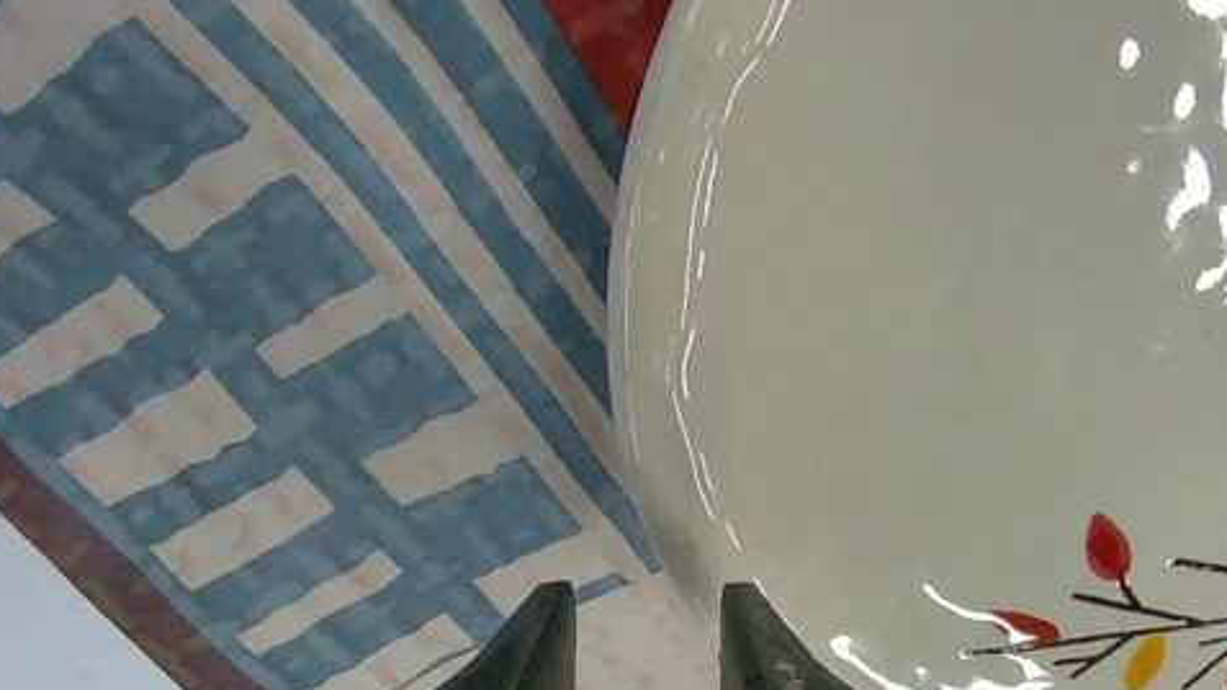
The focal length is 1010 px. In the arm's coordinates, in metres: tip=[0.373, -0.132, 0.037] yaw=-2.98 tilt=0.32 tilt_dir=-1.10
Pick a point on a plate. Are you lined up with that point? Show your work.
Plate: at (1040, 287)
Where the gripper would land: (663, 587)
Offset right in the picture ≈ 0.050 m
Offset up in the picture ≈ 0.048 m
Picture right, in the arm's axes = (cos(yaw), sin(yaw)) = (cos(-2.98), sin(-2.98)) = (-0.987, -0.161)
Picture up, in the arm's axes = (-sin(yaw), cos(yaw)) = (0.161, -0.987)
Move = offset right * picture right + offset up * picture up = 0.050 * (-0.987, -0.161) + 0.048 * (0.161, -0.987) = (-0.042, -0.055) m
Goal = tip + move = (0.373, -0.132) + (-0.042, -0.055) = (0.331, -0.187) m
Distance to move = sqrt((-0.042)^2 + (-0.055)^2) = 0.069 m
Lined up (within 0.02 m)? 0.069 >= 0.02, so no
